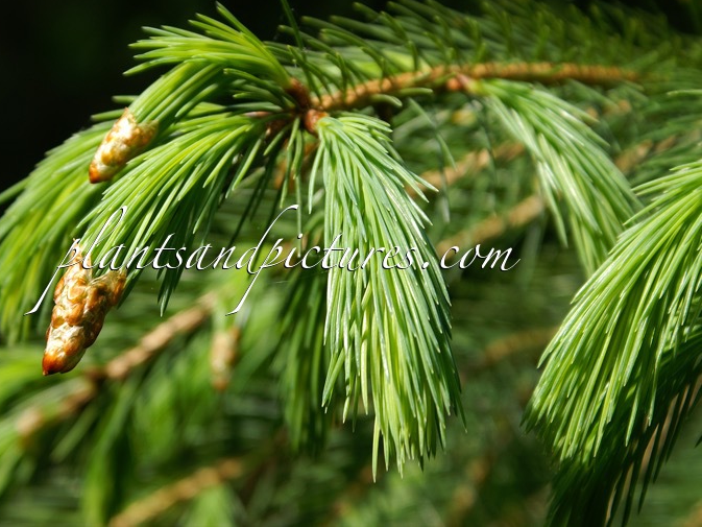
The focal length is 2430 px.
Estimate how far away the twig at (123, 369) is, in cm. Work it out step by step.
Opposite edges: (17, 433), (213, 307)
Actual size ≈ 6.1 cm
Apparent size = sqrt((213 - 17)^2 + (433 - 307)^2) = 233 px
Distance = focal length * actual size / apparent size = 2430 * 6.1 / 233 = 63.6 cm
